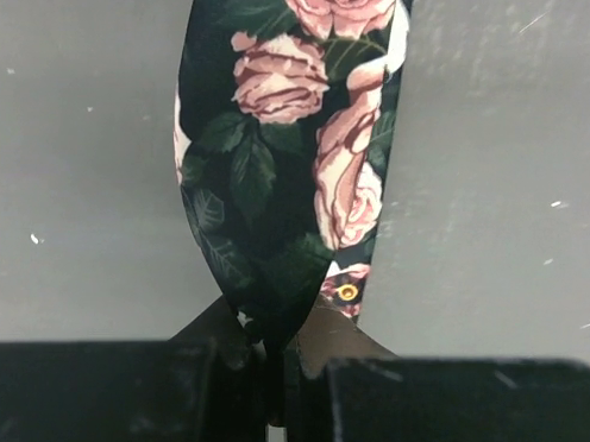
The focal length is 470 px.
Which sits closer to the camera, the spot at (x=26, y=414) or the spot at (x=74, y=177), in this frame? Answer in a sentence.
When the spot at (x=26, y=414) and the spot at (x=74, y=177) are compared by distance to the camera, the closer is the spot at (x=26, y=414).
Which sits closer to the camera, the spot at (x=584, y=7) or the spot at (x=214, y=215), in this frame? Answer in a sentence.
When the spot at (x=584, y=7) and the spot at (x=214, y=215) are compared by distance to the camera, the closer is the spot at (x=214, y=215).
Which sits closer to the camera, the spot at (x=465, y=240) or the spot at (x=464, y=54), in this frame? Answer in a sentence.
When the spot at (x=465, y=240) and the spot at (x=464, y=54) are compared by distance to the camera, the closer is the spot at (x=464, y=54).
